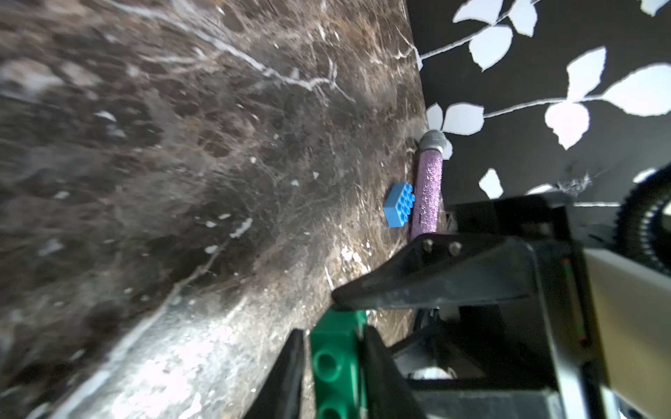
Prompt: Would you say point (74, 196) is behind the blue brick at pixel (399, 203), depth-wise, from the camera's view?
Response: No

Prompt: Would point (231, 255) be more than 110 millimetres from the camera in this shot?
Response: Yes

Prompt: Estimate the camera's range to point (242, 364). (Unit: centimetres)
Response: Roughly 14.2 centimetres

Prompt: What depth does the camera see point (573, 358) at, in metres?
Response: Roughly 0.090 metres

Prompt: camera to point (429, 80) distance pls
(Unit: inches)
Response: Roughly 23.5 inches

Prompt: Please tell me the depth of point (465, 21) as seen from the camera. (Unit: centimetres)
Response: Roughly 52.4 centimetres

